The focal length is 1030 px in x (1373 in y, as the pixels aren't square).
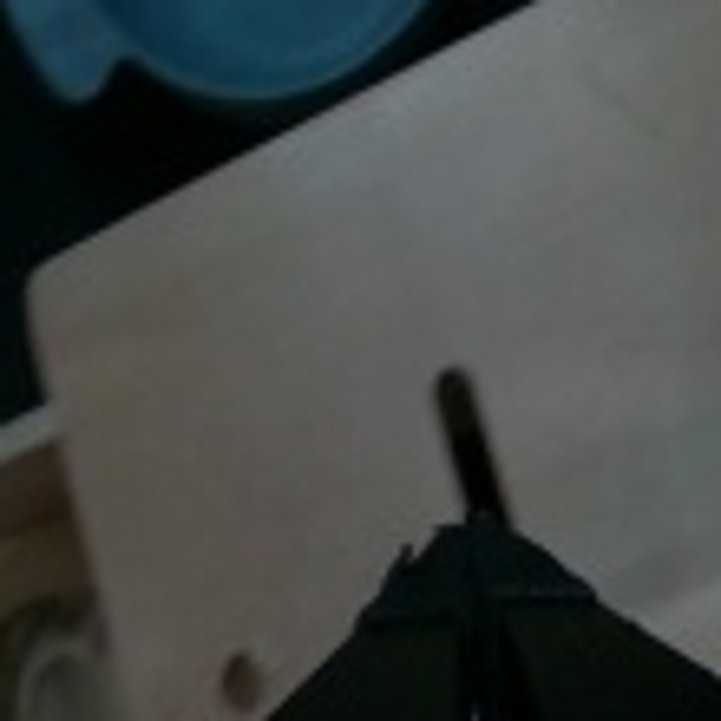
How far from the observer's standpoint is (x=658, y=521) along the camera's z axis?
0.19m

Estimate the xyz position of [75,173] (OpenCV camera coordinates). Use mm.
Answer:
(-84, -41, 309)

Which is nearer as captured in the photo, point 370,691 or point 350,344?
point 370,691

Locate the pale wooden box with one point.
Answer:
[566,337]

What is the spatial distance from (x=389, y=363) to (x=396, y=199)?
2.4cm

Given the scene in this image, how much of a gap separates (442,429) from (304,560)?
0.03 meters

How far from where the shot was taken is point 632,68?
19.9 centimetres

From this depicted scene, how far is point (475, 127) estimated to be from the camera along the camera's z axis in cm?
20.1

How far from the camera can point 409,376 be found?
19.7 centimetres

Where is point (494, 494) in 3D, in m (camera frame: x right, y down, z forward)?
(0.026, 0.019, 0.193)

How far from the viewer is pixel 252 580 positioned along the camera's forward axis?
0.20 meters

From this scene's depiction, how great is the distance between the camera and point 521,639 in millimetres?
103

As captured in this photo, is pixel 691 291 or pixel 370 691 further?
pixel 691 291

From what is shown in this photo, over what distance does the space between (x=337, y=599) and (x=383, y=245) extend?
0.05 metres

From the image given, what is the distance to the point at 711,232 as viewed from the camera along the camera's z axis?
0.632ft

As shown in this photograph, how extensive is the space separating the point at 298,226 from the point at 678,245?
73mm

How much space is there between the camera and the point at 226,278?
0.672 ft
